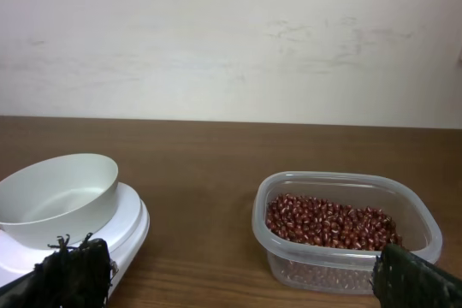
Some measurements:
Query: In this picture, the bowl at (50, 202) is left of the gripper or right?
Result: left
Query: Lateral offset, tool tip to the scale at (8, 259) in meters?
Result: 0.23 m left
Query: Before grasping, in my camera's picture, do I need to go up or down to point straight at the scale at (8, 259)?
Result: down
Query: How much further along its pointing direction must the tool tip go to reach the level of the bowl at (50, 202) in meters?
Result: 0.20 m
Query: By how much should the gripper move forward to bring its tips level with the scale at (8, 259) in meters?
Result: 0.12 m
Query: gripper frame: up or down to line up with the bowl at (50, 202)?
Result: down
